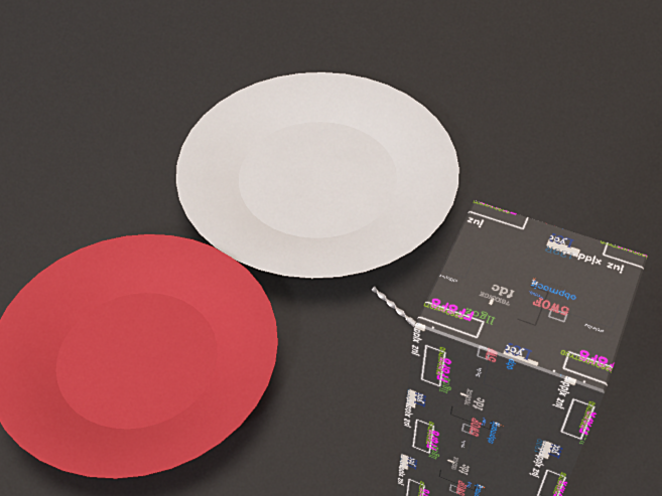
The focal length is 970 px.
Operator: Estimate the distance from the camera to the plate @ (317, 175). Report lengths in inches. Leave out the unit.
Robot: 28.0
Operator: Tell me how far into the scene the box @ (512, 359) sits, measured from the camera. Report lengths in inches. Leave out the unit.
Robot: 14.0
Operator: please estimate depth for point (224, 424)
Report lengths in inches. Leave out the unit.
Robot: 22.4
